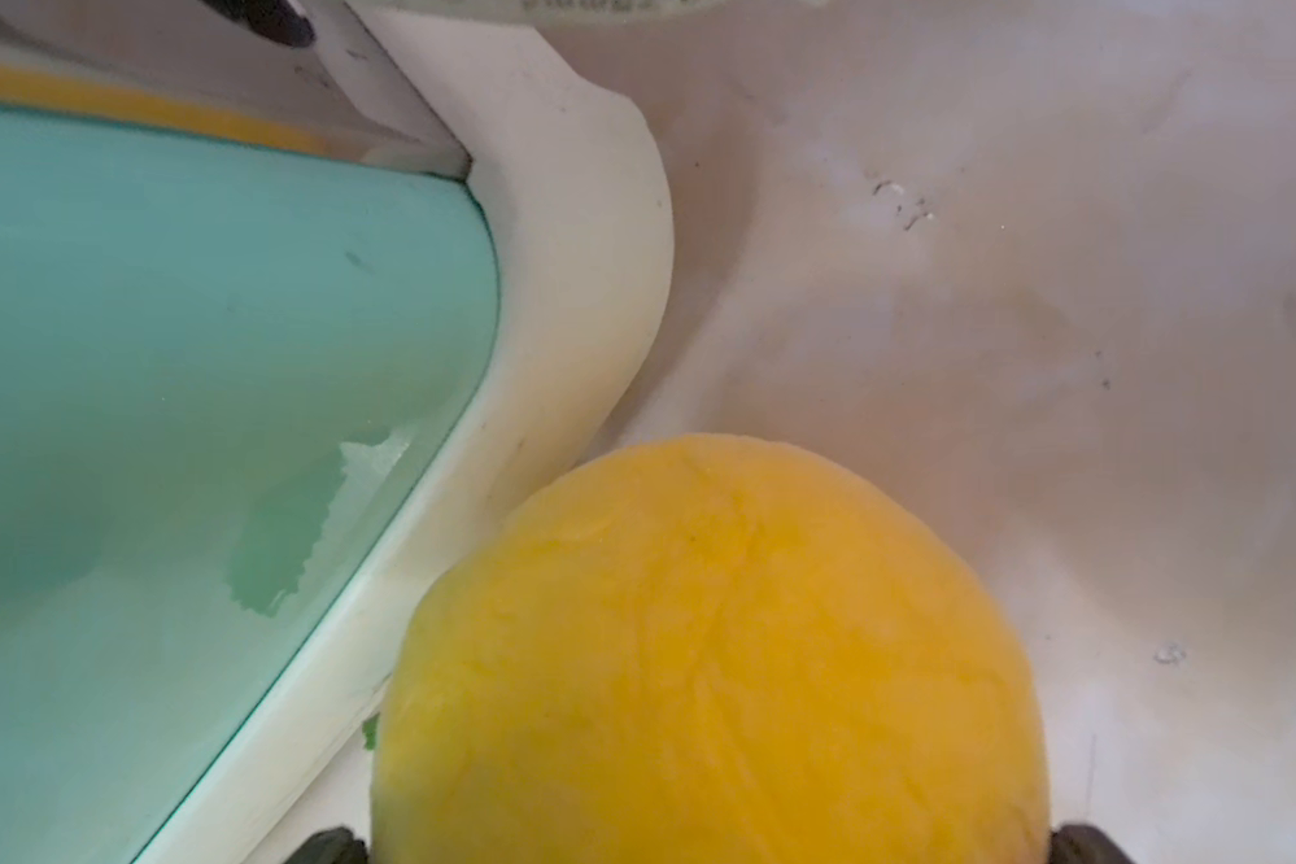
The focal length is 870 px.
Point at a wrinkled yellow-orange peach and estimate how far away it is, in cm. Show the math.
Location: (714, 754)
Endpoints: (372, 818), (1047, 818)
Size in pixels = 1047 - 372 = 675 px
True size ≈ 6.6 cm
Depth = focal length × true size / size in pixels = 870 × 6.6 / 675 = 8.5 cm
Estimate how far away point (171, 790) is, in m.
0.126
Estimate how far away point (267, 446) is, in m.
0.085
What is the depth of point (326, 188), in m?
0.081
